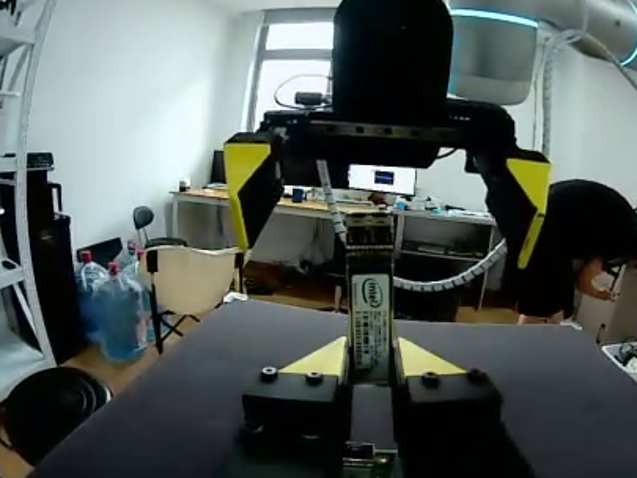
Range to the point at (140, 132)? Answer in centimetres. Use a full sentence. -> From the lens, the point at (140, 132) is about 219 cm away.
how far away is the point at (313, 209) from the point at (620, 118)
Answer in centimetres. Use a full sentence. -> The 3D distance between the point at (620, 118) and the point at (313, 209) comes to 294 cm.
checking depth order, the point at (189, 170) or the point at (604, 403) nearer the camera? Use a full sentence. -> Between the point at (189, 170) and the point at (604, 403), the one more in the foreground is the point at (604, 403).
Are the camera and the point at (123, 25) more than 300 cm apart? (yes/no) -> No.
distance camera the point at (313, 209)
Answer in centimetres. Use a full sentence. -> The distance from the camera to the point at (313, 209) comes out to 232 cm.
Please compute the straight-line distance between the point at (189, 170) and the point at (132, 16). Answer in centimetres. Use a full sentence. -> Going straight from the point at (189, 170) to the point at (132, 16) covers 150 cm.
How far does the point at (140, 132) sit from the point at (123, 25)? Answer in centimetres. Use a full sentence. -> The actual distance between the point at (123, 25) and the point at (140, 132) is close to 84 cm.
